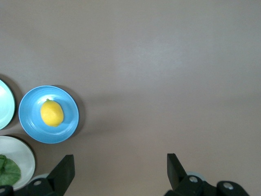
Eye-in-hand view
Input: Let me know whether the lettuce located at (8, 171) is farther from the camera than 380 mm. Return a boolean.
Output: True
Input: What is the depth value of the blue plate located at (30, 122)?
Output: 538 mm
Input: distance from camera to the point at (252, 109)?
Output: 548 mm
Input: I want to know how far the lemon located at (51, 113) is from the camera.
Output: 482 mm
